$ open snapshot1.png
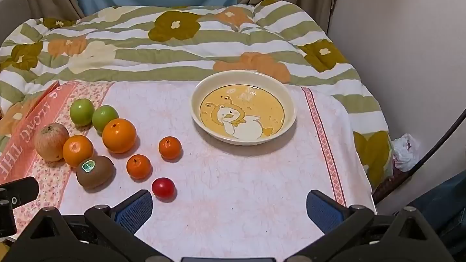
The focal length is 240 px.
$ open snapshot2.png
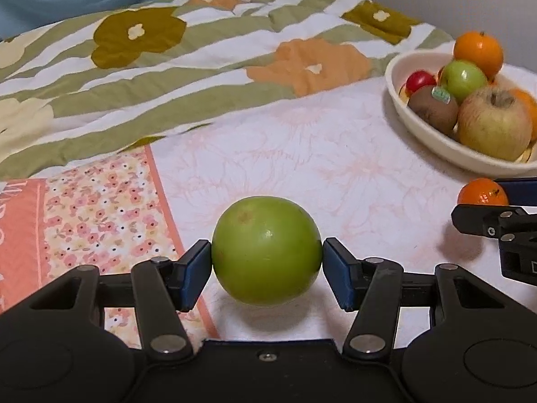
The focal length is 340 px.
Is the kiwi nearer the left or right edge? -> right
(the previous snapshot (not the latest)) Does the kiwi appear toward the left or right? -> left
